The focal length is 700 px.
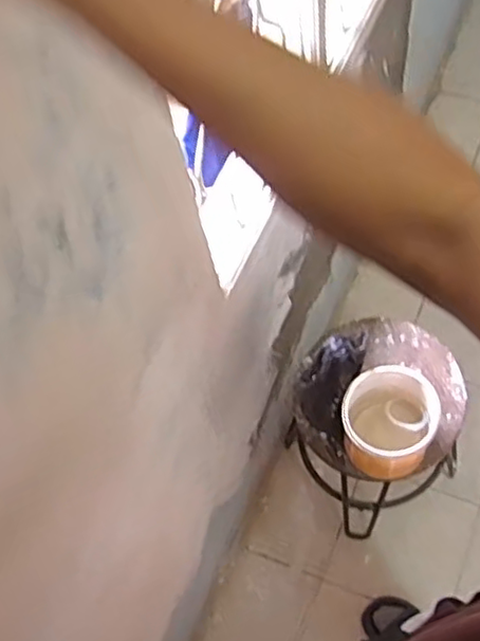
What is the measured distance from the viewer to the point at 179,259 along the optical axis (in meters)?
0.88

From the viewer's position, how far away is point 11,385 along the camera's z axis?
63.2cm

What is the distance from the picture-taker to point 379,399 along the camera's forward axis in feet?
3.92

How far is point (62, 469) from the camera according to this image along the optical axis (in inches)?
30.29

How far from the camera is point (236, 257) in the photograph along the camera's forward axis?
3.605ft

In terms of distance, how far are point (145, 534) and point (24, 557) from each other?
33.1 cm

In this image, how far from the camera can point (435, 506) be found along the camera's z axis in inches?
62.35

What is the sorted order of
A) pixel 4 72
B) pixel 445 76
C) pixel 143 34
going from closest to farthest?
1. pixel 143 34
2. pixel 4 72
3. pixel 445 76

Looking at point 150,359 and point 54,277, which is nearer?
point 54,277

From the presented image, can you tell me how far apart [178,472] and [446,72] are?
155.2 centimetres

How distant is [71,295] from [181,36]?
378 millimetres

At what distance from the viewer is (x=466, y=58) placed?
2120 mm

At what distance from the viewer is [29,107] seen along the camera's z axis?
0.54 metres

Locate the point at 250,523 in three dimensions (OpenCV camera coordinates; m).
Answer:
(0.023, 0.485, 1.637)

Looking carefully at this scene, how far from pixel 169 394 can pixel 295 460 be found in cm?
78.0

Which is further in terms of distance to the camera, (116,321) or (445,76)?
(445,76)

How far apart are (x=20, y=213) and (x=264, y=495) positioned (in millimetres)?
1219

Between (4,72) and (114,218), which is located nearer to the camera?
(4,72)

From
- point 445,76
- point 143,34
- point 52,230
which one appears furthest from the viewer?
point 445,76

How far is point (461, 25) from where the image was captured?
2153mm

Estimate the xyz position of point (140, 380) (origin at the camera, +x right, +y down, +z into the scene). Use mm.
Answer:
(-122, 75, 870)

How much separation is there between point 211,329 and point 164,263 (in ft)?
0.79

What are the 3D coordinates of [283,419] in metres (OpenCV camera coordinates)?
(0.106, 0.240, 1.670)
